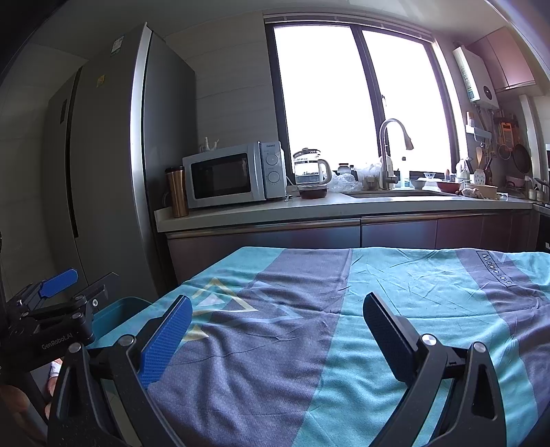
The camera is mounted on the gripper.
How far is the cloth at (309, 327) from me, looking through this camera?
246 millimeters
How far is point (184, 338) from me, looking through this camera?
236 millimeters
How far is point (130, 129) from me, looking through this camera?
551 millimeters
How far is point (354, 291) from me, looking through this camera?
310 millimeters
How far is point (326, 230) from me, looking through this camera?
689 millimeters
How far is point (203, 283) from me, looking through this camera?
382 millimeters
